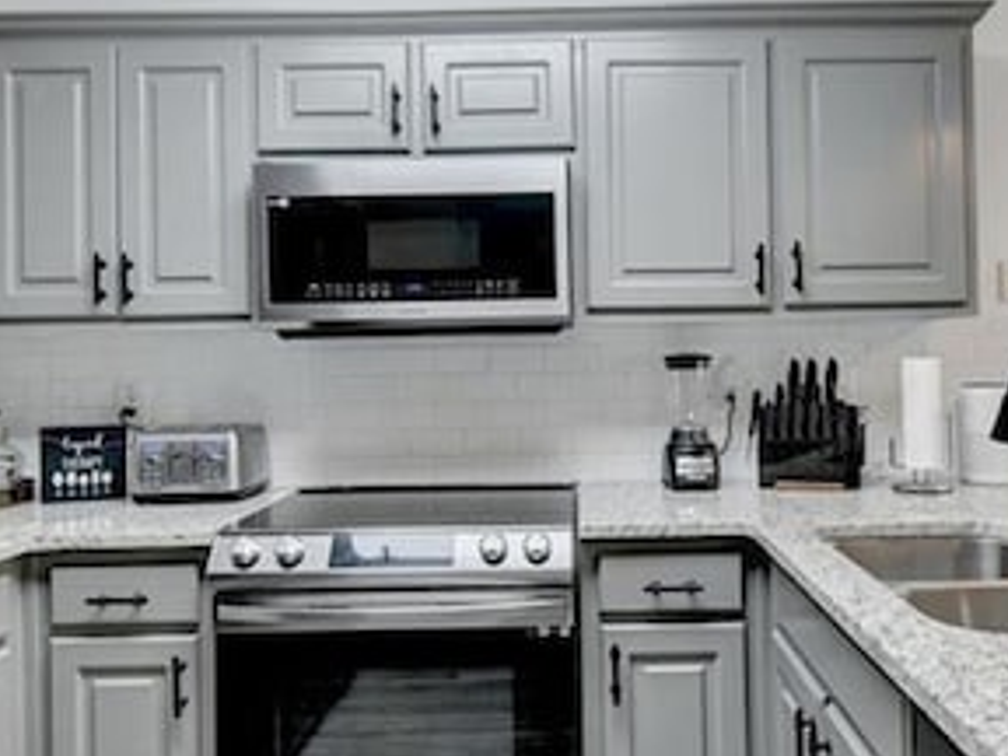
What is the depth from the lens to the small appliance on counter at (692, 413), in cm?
276.2
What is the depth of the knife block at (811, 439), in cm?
274.2
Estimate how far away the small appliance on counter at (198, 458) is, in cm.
262.9
